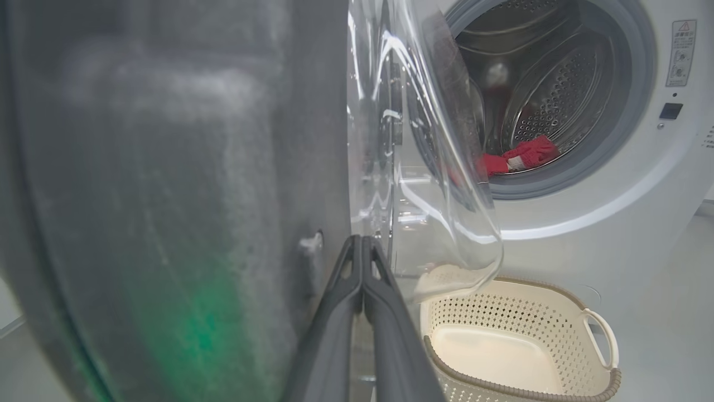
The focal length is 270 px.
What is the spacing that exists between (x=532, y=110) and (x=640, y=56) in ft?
1.132

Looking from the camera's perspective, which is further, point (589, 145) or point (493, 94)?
point (493, 94)

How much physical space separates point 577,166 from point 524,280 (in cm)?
22.3

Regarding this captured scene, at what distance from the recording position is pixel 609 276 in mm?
481

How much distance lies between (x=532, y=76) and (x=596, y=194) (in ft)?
1.172

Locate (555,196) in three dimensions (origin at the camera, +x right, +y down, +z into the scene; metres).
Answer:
(0.327, -0.027, 0.443)

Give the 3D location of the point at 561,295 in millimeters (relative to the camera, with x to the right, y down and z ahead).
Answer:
(353, 143, 461)

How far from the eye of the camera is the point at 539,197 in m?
0.453

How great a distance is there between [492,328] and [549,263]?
0.553ft

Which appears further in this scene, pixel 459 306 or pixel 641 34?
pixel 459 306

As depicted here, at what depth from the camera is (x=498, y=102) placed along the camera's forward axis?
67.5 centimetres

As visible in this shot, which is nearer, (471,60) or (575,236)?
(575,236)

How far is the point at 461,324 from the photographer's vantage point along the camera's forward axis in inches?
21.63

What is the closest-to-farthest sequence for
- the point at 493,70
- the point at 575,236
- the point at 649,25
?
the point at 649,25 → the point at 575,236 → the point at 493,70

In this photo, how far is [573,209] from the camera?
0.439 metres

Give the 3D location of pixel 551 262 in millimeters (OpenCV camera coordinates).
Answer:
(365, 94, 503)

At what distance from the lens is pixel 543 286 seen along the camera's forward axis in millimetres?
486

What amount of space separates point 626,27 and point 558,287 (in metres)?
0.401

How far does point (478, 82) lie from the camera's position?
0.673 metres

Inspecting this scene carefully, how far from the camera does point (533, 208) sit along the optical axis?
1.524 ft

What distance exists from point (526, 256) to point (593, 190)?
0.518ft

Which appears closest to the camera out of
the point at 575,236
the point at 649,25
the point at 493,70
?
the point at 649,25

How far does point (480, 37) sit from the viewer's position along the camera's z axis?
62.3 centimetres
